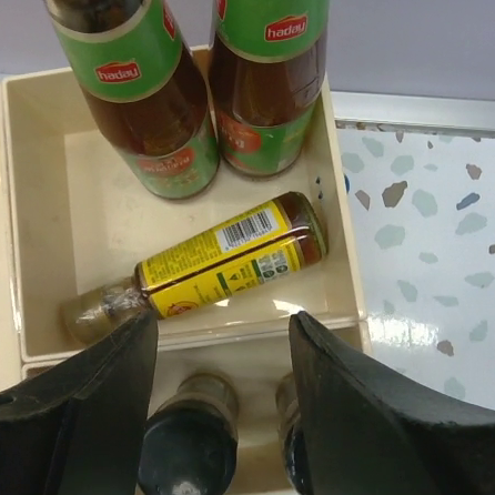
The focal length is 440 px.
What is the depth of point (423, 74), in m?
0.28
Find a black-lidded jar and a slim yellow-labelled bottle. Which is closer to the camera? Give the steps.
Black-lidded jar: pixel (188, 461), depth: about 16.5 cm
Slim yellow-labelled bottle: pixel (272, 240), depth: about 23.1 cm
Depths: 16.5 < 23.1
Closer to the camera: black-lidded jar
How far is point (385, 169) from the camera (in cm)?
28.1
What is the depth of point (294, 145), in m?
0.23
